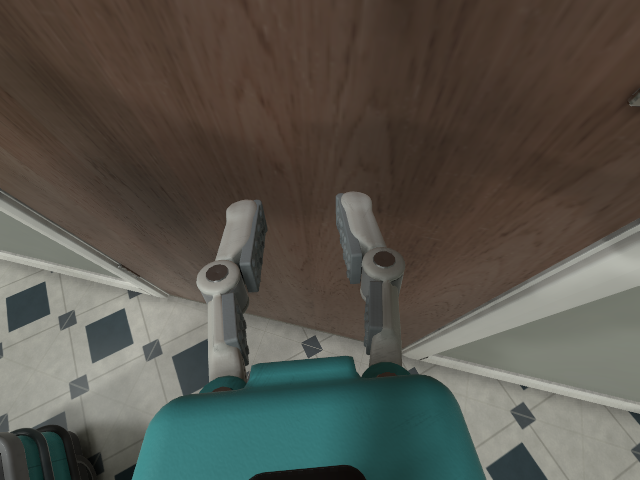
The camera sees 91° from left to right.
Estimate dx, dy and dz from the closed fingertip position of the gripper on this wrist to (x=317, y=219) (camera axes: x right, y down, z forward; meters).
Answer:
(0.004, -0.019, 0.234)

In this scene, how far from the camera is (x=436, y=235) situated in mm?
325

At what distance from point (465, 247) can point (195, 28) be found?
0.30m

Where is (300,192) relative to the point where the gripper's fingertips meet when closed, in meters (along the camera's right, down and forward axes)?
(-0.012, -0.043, 0.192)

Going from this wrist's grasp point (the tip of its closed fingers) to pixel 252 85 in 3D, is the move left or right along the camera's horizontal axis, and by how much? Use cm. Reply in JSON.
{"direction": "left", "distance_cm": 3.8}

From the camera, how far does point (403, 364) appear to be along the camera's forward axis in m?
0.97

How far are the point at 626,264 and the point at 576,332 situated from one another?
0.895ft

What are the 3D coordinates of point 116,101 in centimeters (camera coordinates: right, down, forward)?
(-16.5, -11.2, 25.5)

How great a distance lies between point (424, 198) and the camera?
0.28 m

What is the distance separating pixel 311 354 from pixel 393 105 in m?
0.91

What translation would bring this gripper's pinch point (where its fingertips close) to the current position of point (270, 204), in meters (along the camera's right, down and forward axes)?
(-0.047, -0.035, 0.228)

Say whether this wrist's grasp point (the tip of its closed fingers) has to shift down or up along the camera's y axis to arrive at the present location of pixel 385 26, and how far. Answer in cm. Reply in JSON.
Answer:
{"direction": "up", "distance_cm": 10.3}

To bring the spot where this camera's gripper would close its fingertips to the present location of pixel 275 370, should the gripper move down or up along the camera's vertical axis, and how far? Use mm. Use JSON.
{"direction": "down", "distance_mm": 31}

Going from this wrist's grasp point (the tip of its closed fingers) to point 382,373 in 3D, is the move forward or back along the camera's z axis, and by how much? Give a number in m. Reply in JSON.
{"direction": "back", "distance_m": 0.051}

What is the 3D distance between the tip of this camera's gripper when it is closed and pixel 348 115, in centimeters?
12.6

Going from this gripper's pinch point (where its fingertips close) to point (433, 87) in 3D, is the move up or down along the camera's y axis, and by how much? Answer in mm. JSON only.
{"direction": "up", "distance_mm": 83}

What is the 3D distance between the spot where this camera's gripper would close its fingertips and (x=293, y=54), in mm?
121

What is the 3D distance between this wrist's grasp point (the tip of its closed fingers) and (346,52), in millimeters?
115

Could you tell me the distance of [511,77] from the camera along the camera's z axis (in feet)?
0.54

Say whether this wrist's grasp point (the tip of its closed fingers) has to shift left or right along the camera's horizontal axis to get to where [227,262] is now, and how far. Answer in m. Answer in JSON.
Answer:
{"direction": "left", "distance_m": 0.021}
